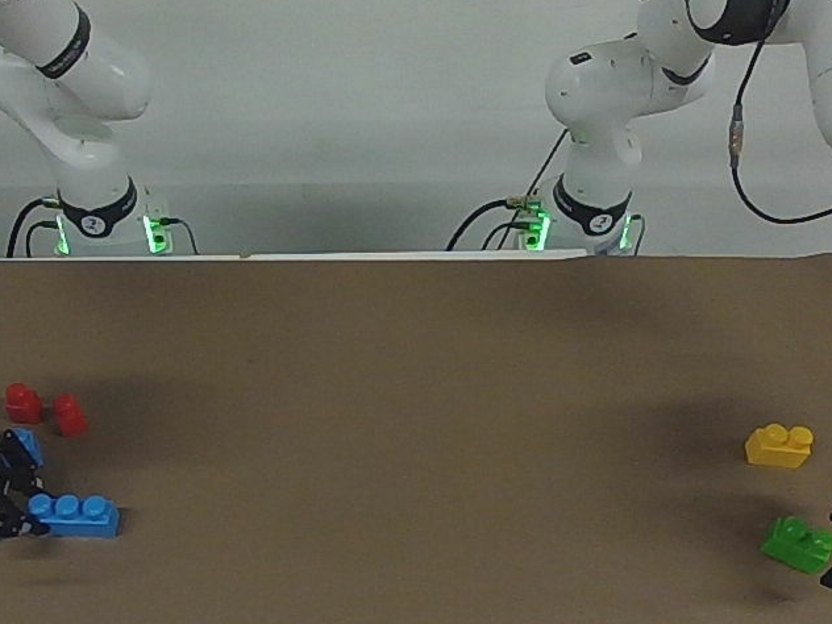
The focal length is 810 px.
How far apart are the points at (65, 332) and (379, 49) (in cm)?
92.0
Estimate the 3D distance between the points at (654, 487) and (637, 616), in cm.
17.7
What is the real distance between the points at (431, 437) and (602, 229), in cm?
52.7
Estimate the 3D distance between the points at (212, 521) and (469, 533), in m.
0.311
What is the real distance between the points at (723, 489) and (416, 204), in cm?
117.2
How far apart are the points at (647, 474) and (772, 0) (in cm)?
53.6
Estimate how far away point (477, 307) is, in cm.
119.6
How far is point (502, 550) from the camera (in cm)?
96.5
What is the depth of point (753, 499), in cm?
100.7
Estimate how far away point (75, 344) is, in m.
1.137
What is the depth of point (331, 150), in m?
1.837
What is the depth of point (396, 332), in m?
1.165
